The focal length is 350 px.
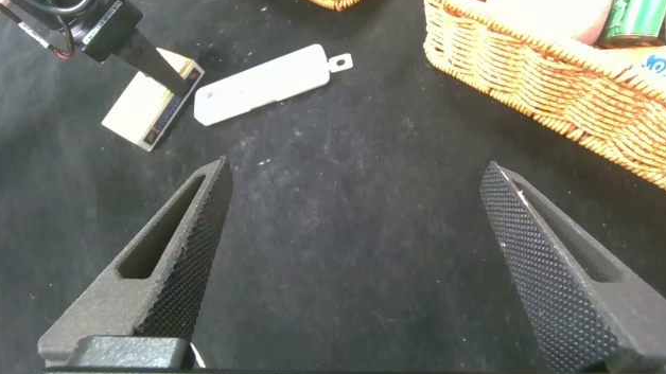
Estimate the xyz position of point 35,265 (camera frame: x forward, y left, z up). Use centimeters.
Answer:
(31.7, 27.9, -7.4)

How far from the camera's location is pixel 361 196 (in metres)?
0.240

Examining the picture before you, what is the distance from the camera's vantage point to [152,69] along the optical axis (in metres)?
0.294

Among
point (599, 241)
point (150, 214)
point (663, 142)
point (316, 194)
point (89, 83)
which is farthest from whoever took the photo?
point (89, 83)

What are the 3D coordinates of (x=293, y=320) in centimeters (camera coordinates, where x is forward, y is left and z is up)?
(22.2, 2.6, -8.6)

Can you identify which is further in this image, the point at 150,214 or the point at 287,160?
the point at 150,214

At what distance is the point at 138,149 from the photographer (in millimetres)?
331

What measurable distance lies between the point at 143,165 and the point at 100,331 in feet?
0.952

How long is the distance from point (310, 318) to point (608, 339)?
0.176 m

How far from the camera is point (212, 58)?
1.141 ft

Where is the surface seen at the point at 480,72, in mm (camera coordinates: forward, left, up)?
(227, -97, 75)

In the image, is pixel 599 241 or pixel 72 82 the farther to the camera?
pixel 72 82

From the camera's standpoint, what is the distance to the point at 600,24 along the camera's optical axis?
20.1 cm

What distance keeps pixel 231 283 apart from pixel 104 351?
7.47 inches

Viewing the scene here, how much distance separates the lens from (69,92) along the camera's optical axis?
408mm

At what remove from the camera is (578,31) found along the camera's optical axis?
0.650ft

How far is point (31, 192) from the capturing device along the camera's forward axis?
360 mm

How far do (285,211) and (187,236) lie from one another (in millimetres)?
165

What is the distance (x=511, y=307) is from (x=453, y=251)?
0.042 metres

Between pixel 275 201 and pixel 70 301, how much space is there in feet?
0.654

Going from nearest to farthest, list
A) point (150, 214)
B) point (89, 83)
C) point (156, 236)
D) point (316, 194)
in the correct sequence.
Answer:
point (156, 236), point (316, 194), point (150, 214), point (89, 83)

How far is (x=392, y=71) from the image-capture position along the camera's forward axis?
27.2 centimetres

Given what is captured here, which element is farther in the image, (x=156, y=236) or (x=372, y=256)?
(x=372, y=256)
